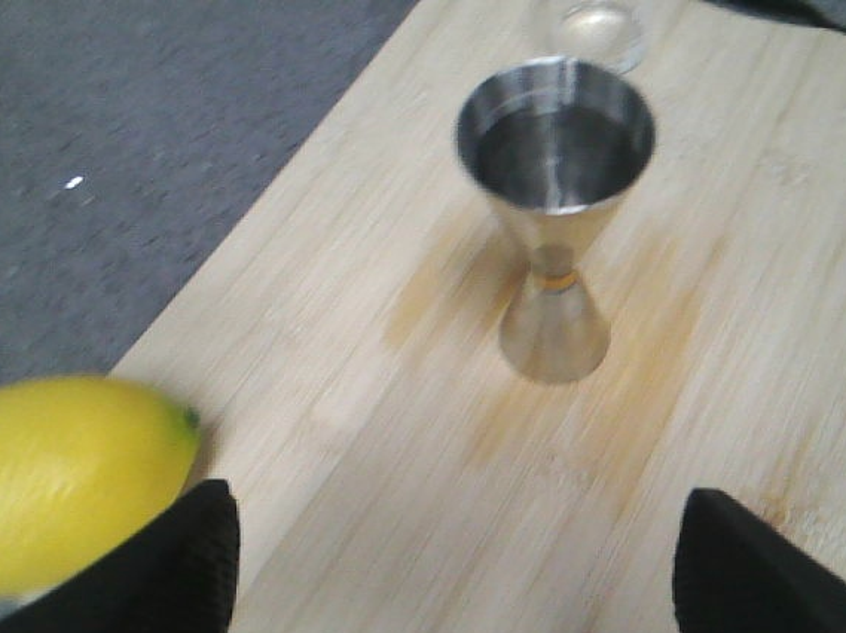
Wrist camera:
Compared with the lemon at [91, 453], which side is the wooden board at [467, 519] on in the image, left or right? right
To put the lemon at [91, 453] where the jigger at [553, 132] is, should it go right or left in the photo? right
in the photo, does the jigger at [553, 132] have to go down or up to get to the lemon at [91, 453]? down
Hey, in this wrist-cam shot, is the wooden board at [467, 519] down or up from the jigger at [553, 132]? down
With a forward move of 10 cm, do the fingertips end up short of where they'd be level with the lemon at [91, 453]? nope
